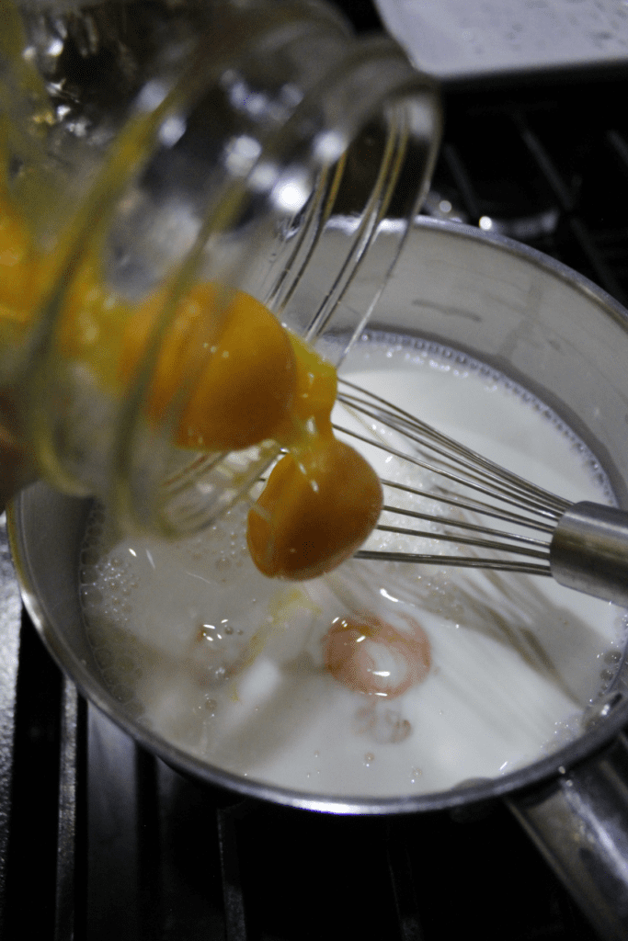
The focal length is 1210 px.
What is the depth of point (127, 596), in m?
0.374
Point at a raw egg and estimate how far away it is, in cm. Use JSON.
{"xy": [313, 512], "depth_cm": 31.5}
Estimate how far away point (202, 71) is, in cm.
25.4
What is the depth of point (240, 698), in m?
0.350
